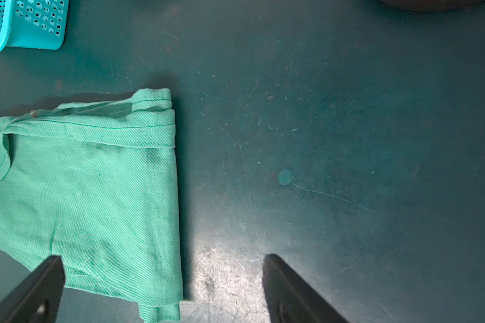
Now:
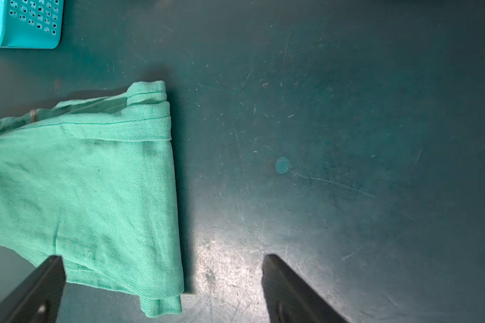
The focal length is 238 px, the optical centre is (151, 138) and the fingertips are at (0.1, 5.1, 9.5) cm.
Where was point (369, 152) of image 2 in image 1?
[369, 168]
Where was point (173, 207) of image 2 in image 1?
[175, 215]
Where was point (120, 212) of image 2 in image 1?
[121, 217]
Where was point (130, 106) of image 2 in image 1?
[135, 113]
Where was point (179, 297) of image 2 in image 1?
[178, 304]
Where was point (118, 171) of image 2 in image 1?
[121, 177]
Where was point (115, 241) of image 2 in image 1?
[115, 247]
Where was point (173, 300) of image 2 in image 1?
[172, 308]
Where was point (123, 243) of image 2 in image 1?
[122, 249]
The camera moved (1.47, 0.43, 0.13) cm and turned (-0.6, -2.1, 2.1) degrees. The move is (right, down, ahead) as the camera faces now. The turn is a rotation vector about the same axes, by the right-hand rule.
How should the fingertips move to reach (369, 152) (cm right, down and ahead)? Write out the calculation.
In image 1: (369, 168)
Lens distortion: small
Corrected for the turn = (369, 168) rotated by (0.6, 2.1, -2.1) degrees = (386, 158)
Parallax in x = 386 - 369 = 17 px
Pixels from centre = 386 - 151 = 235 px
Depth = (focal length · move right - pixels from centre · move ahead) / parallax = (238 · 1.47 - 235 · 0.13) / 17 = (349.86 - 30.55) / 17 = 319.31 / 17 = 18.8 cm
Right of the camera = (x - centre x) · depth / focal length = (369 - 151) · 18.8 / 238 = 17.2 cm
Down from the camera = (y - centre y) · depth / focal length = (152 - 138) · 18.8 / 238 = 1.1 cm
From the fingertips = (right, down, depth) - fingertips = (17.2, 1.1, 18.8) - (0.1, 5.1, 9.5) = (17.1, -4.0, 9.3) cm
Is that point where the fingertips would close? no
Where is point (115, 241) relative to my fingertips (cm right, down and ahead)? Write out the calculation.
In image 1: (115, 247)
Lens distortion: small, but non-square pixels can throw off triangulation
Depth ≈ 29.6 cm
Right of the camera ≈ -4.5 cm
Down from the camera ≈ 12.0 cm
From the fingertips = (right, down, depth) - fingertips = (-4.5, 12.0, 29.6) - (0.1, 5.1, 9.5) = (-4.6, 6.9, 20.1) cm
Is that point where the fingertips would close? no
